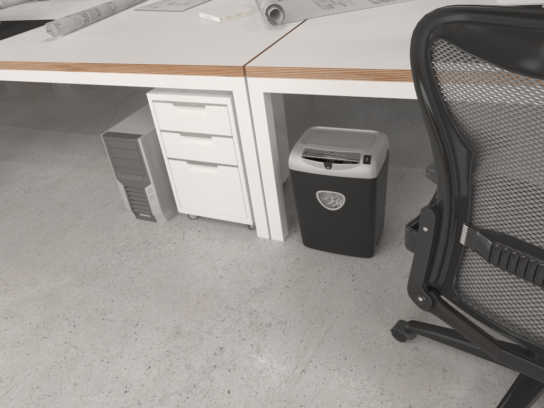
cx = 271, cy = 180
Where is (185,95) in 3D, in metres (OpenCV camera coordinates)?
(-0.33, -0.33, 1.82)

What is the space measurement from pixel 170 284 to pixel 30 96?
10.3ft

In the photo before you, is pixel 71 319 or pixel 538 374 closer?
pixel 538 374

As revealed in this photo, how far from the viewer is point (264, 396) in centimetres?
140

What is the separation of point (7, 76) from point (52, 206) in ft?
2.29

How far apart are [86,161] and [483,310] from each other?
253 cm

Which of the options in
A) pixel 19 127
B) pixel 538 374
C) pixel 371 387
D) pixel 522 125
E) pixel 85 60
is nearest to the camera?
pixel 522 125

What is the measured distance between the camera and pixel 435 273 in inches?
41.8

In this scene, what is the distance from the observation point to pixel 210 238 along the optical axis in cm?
210

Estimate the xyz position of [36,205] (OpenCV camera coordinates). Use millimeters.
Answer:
(-1263, 135, 2527)

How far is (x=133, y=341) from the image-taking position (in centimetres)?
164

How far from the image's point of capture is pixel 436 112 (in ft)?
3.09

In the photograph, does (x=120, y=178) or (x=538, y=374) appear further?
(x=120, y=178)

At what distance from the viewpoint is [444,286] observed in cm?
105

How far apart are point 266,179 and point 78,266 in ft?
3.00

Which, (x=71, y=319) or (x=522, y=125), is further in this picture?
(x=71, y=319)

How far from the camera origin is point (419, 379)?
1.39 meters

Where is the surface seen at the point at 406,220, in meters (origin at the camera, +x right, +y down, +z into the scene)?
(0.58, 0.18, 2.03)

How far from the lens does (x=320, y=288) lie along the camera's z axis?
1749mm

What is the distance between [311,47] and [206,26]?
723 mm

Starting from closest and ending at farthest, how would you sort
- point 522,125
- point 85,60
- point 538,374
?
1. point 522,125
2. point 538,374
3. point 85,60

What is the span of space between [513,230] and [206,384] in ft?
3.36

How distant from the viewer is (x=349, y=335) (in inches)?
61.1
